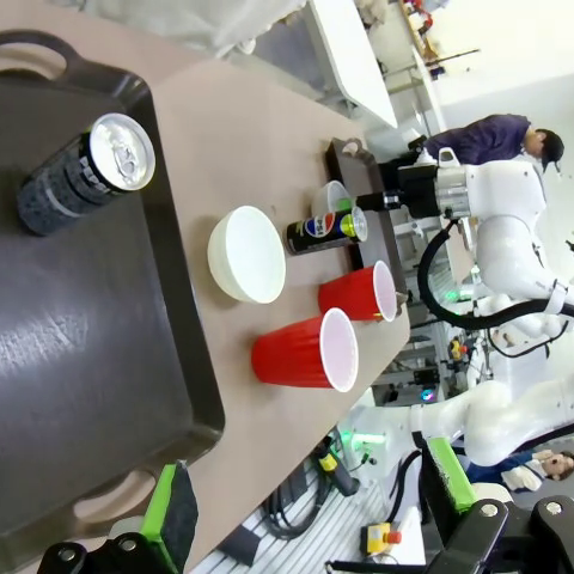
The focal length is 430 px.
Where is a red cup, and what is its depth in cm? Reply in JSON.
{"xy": [312, 353], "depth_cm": 45.6}
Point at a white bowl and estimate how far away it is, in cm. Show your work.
Pixel: (245, 251)
Edge pixels: (246, 206), (246, 301)
Size in pixels = 301 - 206 = 95 px
Real size: about 10.8 cm
Depth = focal length * real size / size in pixels = 430 * 10.8 / 95 = 48.9 cm
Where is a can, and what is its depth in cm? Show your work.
Pixel: (341, 227)
Edge pixels: (322, 215), (330, 248)
Size in pixels = sqrt((330 - 322)^2 + (248 - 215)^2) = 34 px
Real size: about 5.0 cm
Depth = focal length * real size / size in pixels = 430 * 5.0 / 34 = 63.2 cm
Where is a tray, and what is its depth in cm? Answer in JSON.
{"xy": [60, 376], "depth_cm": 29.9}
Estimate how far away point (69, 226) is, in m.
0.326
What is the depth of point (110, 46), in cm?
38.6
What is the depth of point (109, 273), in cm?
35.7
